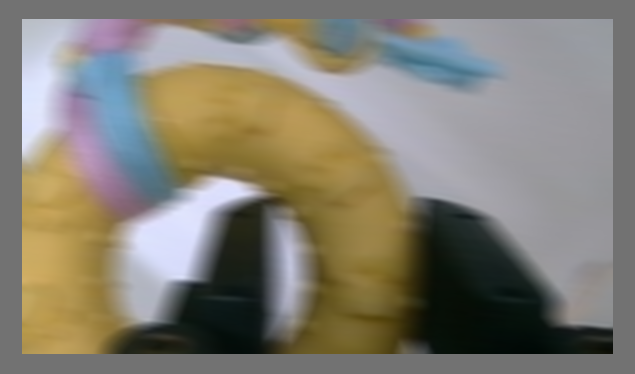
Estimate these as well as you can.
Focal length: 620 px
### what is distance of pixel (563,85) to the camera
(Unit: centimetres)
Around 20.2 cm.

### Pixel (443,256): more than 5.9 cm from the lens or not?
yes

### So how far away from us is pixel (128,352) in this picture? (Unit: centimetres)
Pixel (128,352) sits about 6.7 cm away.

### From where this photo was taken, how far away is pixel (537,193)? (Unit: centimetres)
24.5 cm or so.

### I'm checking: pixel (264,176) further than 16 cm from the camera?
no

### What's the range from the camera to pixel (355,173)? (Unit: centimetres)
It's about 9.5 cm away.

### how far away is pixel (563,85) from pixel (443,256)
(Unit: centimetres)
approx 13.7 cm

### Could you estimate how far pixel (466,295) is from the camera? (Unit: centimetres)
The depth is 7.8 cm.

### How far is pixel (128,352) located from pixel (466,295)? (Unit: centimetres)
I get 4.2 cm.

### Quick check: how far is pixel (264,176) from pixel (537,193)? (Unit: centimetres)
17.5 cm

